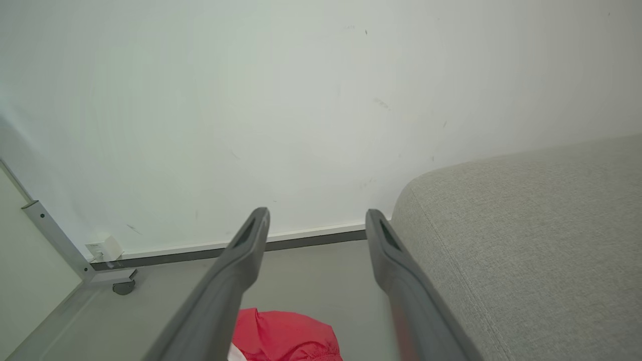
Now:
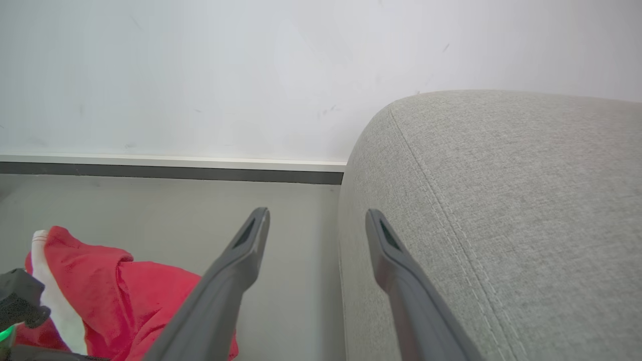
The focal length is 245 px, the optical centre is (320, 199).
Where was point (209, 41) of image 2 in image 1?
[281, 157]
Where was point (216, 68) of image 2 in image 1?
[286, 172]
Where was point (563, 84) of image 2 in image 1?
[550, 123]
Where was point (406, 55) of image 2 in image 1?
[416, 136]
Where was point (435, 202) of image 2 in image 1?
[442, 245]
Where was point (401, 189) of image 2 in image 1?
[424, 240]
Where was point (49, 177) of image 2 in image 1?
[169, 265]
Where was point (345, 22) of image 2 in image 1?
[368, 127]
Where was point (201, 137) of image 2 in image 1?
[278, 218]
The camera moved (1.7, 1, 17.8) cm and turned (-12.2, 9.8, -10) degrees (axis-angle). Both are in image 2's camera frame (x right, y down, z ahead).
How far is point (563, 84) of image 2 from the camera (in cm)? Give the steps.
In image 1: (550, 123)
Lens distortion: too large to triangulate
Depth: about 48.9 cm
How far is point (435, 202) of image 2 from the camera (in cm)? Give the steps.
In image 1: (442, 245)
Lens distortion: small
Without the rotation = (442, 245) rotated by (12.2, -9.8, 10) degrees = (387, 206)
Parallax in x = 387 - 435 = -48 px
Pixels from centre = 387 - 320 = 67 px
Depth = (focal length * move right - pixels from centre * move ahead) / parallax = (245 * 1.7 - 67 * 17.8) / (-48) = (416.5 - 1192.6) / (-48) = -776.1 / (-48) = 16.2 cm
